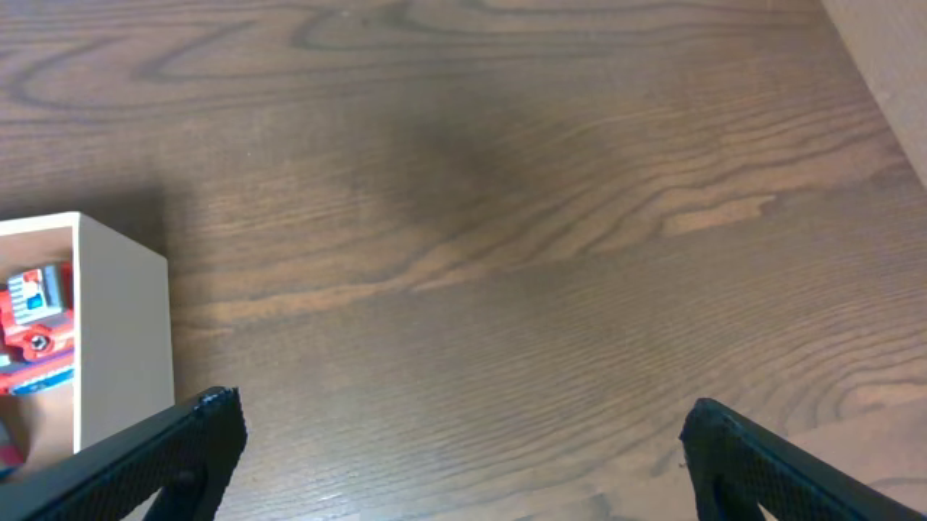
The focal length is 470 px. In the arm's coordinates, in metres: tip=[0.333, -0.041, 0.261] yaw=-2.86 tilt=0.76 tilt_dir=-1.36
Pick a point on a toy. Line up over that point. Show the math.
Toy: at (36, 310)
Where the gripper would land: (435, 422)
Error right in the image ≈ -0.233 m
Error up in the image ≈ 0.060 m
Image right, in the arm's axes = (cos(yaw), sin(yaw)) = (cos(-2.86), sin(-2.86)) = (-0.961, -0.278)
Image up, in the arm's axes = (-sin(yaw), cos(yaw)) = (0.278, -0.961)
Move = error right × image right + error up × image up = -0.233 × (-0.961, -0.278) + 0.060 × (0.278, -0.961) = (0.241, 0.007) m
Target = tip + move = (0.333, -0.041) + (0.241, 0.007) = (0.574, -0.034) m
Distance to move = √(0.241² + 0.007²) = 0.241 m
Already lined up (within 0.02 m)? 0.241 ≥ 0.02, so no
